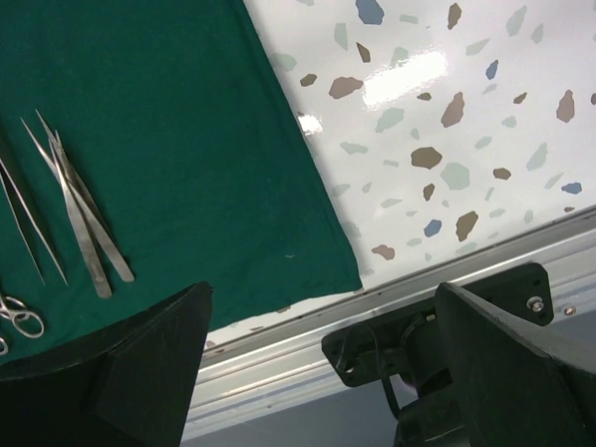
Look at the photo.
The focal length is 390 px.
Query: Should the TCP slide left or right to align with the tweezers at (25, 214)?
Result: Left.
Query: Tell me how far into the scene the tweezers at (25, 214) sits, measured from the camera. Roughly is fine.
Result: 27cm.
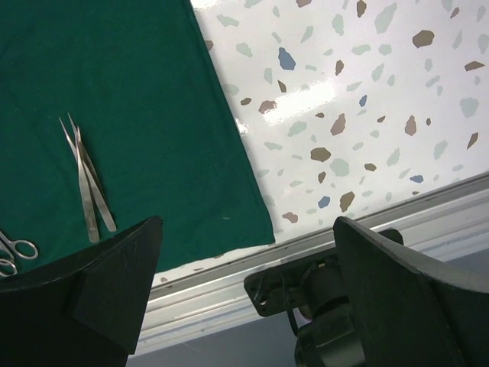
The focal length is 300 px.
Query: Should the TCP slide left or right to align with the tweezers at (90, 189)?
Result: Left.
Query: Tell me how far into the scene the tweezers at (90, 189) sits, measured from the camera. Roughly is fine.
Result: 31cm.
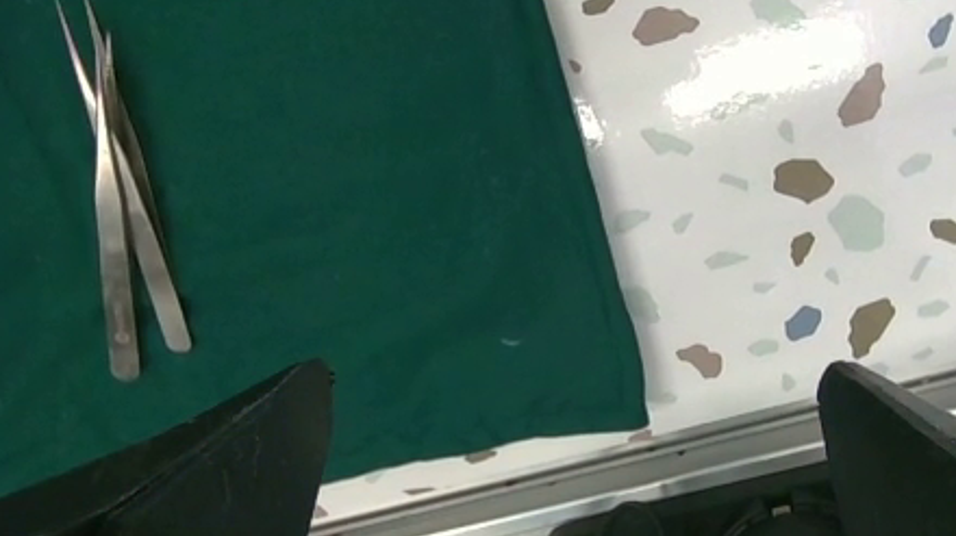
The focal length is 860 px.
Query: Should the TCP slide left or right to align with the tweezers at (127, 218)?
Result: Left.
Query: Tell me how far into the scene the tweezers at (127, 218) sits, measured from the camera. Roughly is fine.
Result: 30cm.
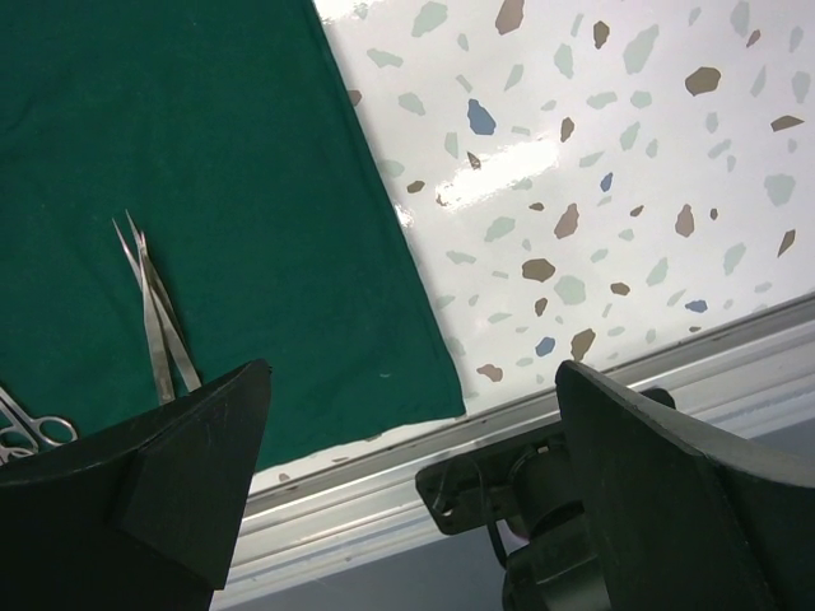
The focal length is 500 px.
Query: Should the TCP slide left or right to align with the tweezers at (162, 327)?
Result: Left.
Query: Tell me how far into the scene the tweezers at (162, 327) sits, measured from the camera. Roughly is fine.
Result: 31cm.
